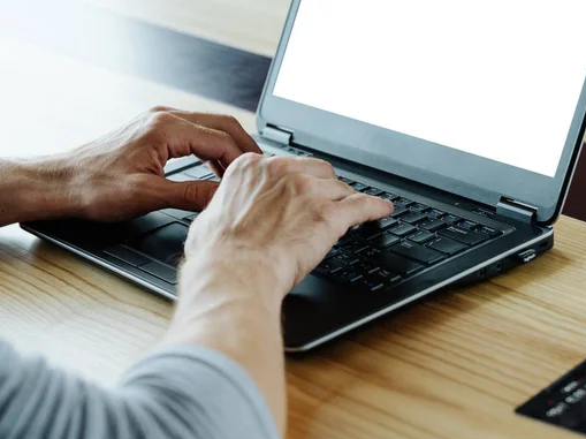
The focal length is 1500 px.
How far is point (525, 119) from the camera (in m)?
0.90
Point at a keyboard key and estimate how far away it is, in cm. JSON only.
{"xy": [417, 252], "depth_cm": 84.9}
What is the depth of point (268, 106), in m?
1.04
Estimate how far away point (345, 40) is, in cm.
99.7
